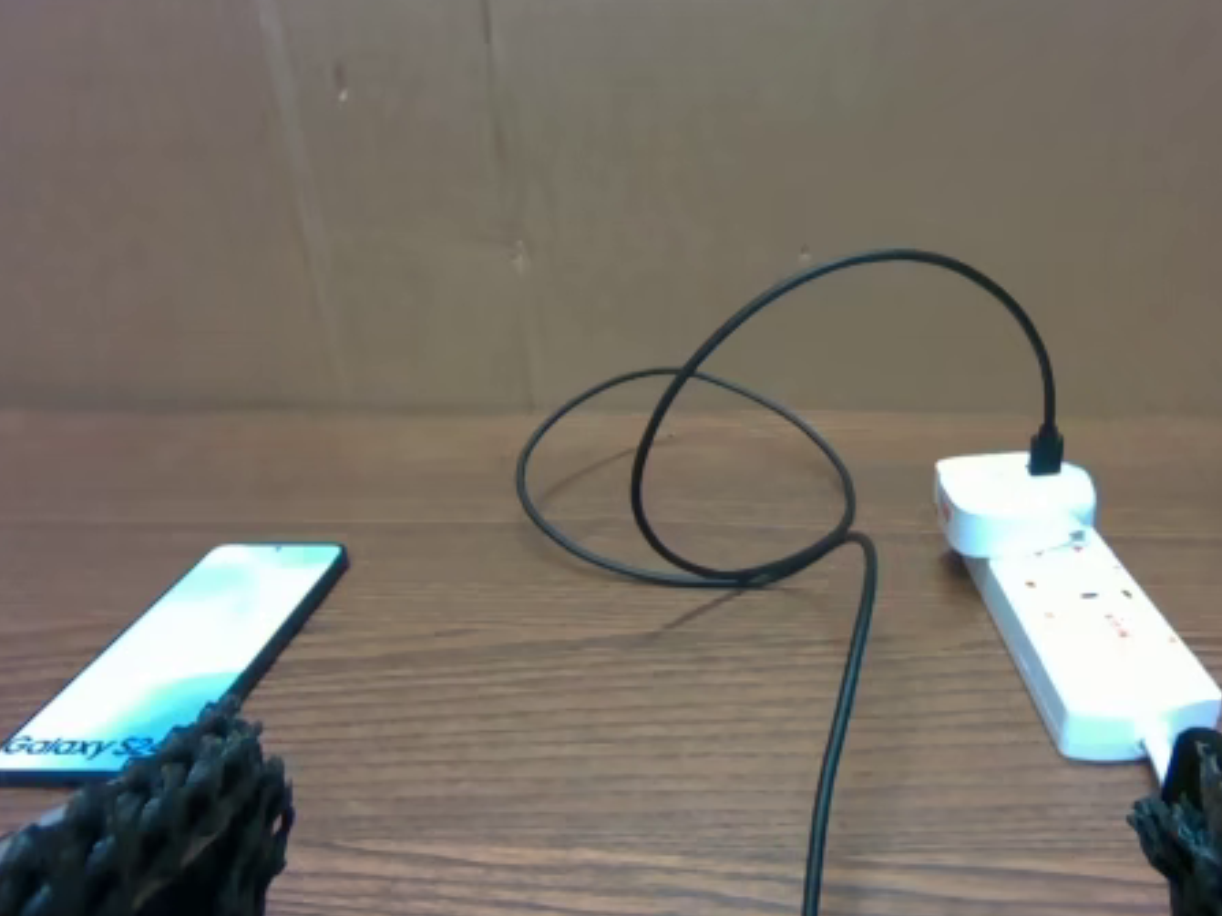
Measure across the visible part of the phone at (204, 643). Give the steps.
Real span ≈ 15.5 cm
Opposite edges: (50, 785), (312, 545)
Span in the image = √((312 − 50)² + (785 − 545)²) = 355 px
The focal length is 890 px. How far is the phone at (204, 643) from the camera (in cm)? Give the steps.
Distance = focal length × real span / span in the image = 890 × 15.5 / 355 = 38.9 cm
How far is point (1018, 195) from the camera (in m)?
0.560
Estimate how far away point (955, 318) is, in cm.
59.9
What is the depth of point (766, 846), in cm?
30.1
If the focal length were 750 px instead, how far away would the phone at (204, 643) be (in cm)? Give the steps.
Distance = focal length × real span / span in the image = 750 × 15.5 / 355 = 32.7 cm
